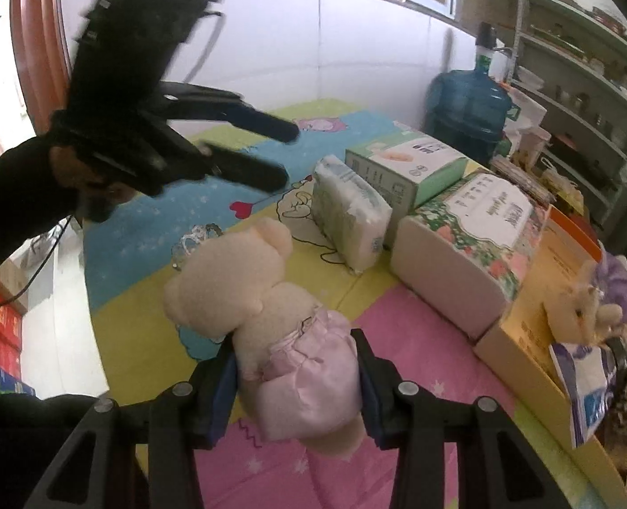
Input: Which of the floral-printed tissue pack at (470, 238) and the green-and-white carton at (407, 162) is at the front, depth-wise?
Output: The floral-printed tissue pack
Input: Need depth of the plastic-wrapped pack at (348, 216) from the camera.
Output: About 17.7 centimeters
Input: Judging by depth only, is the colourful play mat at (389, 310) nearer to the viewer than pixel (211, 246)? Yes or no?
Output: No
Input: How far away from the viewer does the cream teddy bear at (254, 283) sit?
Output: About 9.7 centimeters
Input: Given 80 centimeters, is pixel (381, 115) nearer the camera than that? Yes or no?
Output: Yes
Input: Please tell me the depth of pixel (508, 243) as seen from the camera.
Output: About 14.0 centimeters
